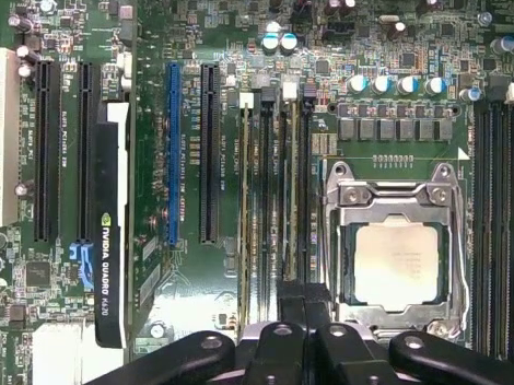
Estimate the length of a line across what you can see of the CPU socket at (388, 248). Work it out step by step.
Real size ≈ 7.3 cm
Edge pixels: (326, 248), (464, 250)
Apparent size = √((464 − 326)² + (250 − 248)²) = 138 px
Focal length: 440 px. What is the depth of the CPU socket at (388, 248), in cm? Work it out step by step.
Distance from the camera = focal length × real size ÷ apparent size = 440 × 7.3 ÷ 138 = 23.3 cm
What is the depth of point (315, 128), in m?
0.227
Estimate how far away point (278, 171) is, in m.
0.224
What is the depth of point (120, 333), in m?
0.154
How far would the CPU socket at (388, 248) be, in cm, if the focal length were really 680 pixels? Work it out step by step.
Distance from the camera = focal length × real size ÷ apparent size = 680 × 7.3 ÷ 138 = 36.0 cm
